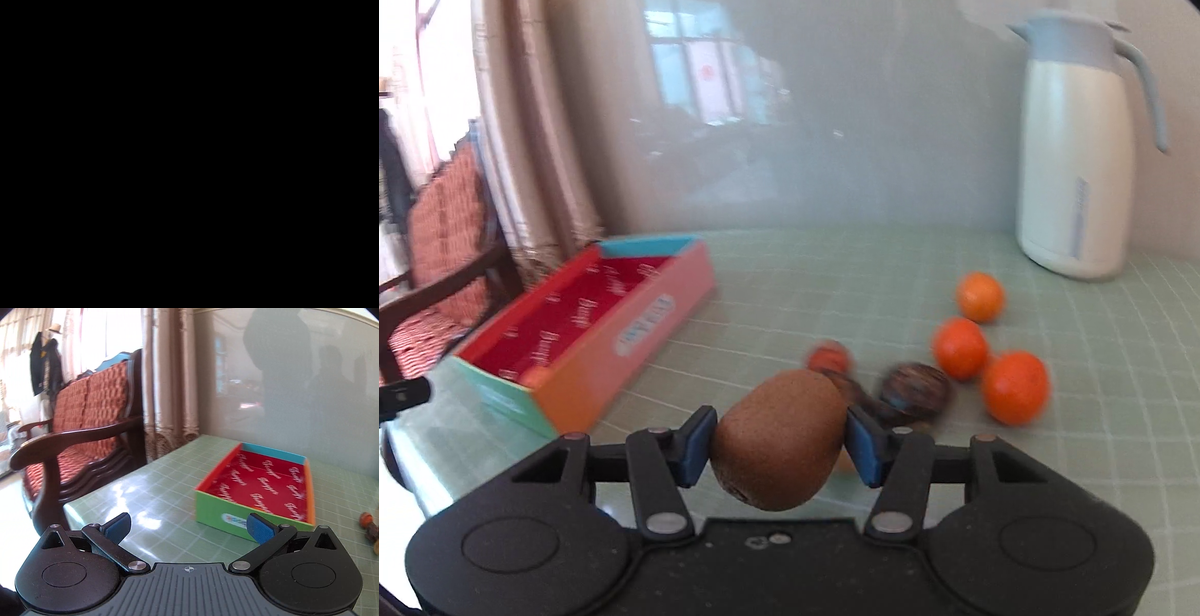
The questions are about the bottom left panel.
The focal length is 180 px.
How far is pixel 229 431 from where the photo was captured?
66.1 centimetres

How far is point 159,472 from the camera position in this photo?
0.408 meters

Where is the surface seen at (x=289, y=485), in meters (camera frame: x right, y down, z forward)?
(0.224, 0.030, 0.349)

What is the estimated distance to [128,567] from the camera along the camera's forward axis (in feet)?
0.190

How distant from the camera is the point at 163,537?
24.0cm

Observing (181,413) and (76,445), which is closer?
(181,413)

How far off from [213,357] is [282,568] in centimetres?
70.3

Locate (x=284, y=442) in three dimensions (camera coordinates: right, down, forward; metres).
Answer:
(0.330, -0.099, 0.546)

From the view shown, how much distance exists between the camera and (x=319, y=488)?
0.332 metres

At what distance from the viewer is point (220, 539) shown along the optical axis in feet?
0.766

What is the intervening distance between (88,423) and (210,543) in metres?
1.024

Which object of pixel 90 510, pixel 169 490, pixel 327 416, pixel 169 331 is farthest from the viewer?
pixel 169 331

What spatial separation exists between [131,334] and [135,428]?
0.757 metres

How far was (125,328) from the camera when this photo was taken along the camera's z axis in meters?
0.878

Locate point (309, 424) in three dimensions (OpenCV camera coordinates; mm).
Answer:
(396, -154, 468)

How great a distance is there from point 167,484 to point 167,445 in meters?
0.333

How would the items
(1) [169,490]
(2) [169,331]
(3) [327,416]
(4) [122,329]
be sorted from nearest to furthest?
1. (1) [169,490]
2. (3) [327,416]
3. (2) [169,331]
4. (4) [122,329]

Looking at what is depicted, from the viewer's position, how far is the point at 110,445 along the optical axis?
0.777 m

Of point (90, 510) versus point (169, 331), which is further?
point (169, 331)

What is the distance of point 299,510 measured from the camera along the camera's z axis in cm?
27.4

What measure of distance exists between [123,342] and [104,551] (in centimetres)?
135.5

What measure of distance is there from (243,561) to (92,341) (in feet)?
6.184
